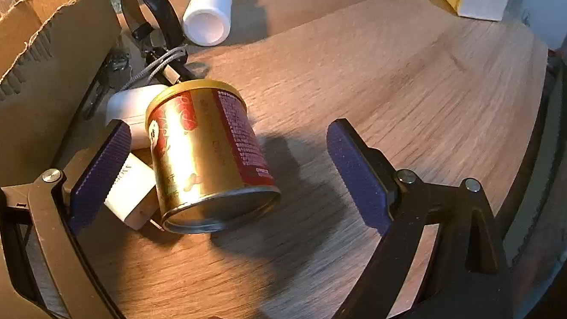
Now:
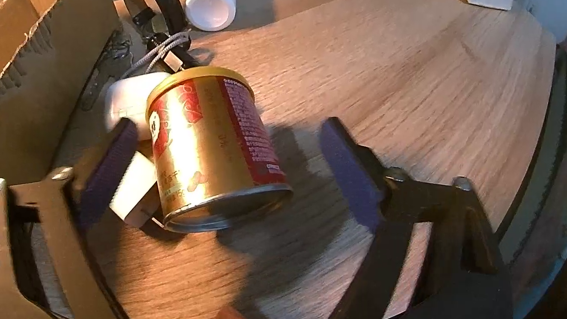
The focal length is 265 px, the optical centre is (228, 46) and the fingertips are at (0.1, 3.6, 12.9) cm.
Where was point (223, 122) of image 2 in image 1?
[217, 130]
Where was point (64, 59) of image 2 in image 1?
[64, 68]
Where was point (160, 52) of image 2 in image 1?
[158, 65]
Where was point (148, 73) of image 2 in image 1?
[147, 86]
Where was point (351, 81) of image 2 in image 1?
[341, 93]
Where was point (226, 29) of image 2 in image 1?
[221, 44]
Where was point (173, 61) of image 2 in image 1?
[171, 74]
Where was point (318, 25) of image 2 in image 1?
[310, 40]
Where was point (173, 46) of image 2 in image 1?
[170, 60]
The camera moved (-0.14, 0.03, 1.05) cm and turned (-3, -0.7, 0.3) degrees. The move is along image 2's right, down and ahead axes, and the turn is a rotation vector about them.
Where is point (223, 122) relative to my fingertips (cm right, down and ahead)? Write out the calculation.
Same point in image 1: (217, 130)
Lens distortion: small
Corrected for the turn = (217, 130) rotated by (3, 0.7, -0.3) degrees = (221, 115)
Disparity in y = 115 - 122 = -7 px, too small to triangulate
Depth ≈ 9.9 cm
Right of the camera = (x - centre x) · depth / focal length = (223 - 228) · 9.9 / 265 = -0.2 cm
Down from the camera = (y - centre y) · depth / focal length = (122 - 46) · 9.9 / 265 = 2.8 cm
Offset = (right, down, depth) - fingertips = (-0.2, 2.8, 9.9) - (0.1, 3.6, 12.9) = (-0.3, -0.8, -3.0) cm
Between the fingers? maybe
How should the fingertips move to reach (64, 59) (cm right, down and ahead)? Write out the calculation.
Same point in image 1: (64, 68)
Lens distortion: too large to triangulate
Depth ≈ 15.5 cm
Right of the camera ≈ -11.2 cm
Down from the camera ≈ 0.9 cm
Offset = (right, down, depth) - fingertips = (-11.2, 0.9, 15.5) - (0.1, 3.6, 12.9) = (-11.3, -2.7, 2.6) cm
Between the fingers? no
